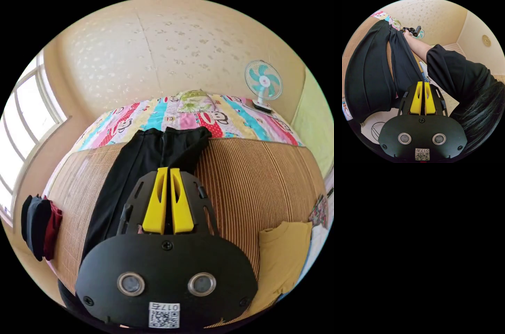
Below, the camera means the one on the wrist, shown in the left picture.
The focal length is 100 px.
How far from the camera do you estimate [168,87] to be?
84.8 centimetres

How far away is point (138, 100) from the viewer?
990 mm

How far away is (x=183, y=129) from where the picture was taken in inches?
19.98

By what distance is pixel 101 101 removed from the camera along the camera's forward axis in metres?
0.96

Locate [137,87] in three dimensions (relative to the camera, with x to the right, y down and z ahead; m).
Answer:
(-0.343, -0.956, 0.865)

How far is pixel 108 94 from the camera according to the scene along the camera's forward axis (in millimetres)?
900

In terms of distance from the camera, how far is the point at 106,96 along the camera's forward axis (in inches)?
36.09

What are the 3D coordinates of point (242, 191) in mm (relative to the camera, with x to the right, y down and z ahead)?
(248, 72, 257)

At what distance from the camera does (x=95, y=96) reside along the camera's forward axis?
895 mm

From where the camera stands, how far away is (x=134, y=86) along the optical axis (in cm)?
84.6

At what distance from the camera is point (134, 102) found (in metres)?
1.01
